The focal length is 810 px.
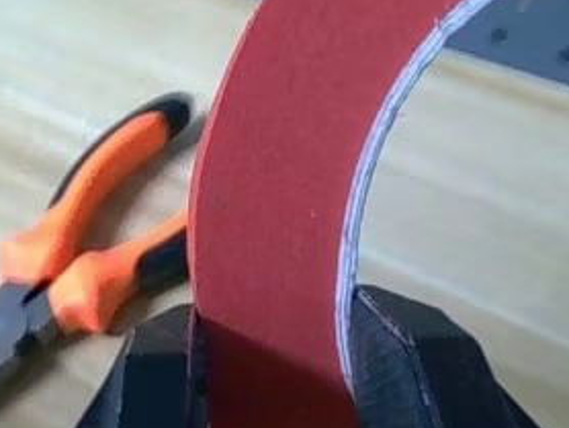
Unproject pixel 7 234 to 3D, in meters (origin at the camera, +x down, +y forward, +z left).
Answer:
(0.007, 0.263, 0.093)

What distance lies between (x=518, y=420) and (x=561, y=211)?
19.3cm

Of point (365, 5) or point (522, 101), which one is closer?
point (365, 5)

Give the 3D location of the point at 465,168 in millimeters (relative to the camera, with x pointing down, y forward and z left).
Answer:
(-14, 272, -58)

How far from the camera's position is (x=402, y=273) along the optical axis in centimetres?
24.2

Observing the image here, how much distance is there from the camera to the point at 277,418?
0.096 m

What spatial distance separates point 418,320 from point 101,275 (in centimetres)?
15.6

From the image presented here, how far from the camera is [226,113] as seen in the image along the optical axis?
98 mm

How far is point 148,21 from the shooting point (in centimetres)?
34.3

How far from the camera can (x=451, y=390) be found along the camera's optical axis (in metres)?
0.074

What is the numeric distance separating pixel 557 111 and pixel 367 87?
205 mm

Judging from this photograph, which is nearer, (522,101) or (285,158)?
(285,158)

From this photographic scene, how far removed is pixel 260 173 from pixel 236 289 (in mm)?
14

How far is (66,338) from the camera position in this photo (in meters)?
0.232

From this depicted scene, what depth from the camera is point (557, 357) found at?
220mm

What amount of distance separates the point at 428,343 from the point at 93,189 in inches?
7.58

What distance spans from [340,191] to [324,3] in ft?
0.075

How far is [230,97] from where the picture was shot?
9.8cm

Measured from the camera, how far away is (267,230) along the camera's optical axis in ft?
0.321

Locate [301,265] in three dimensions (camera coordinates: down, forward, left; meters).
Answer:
(0.006, 0.098, -0.002)
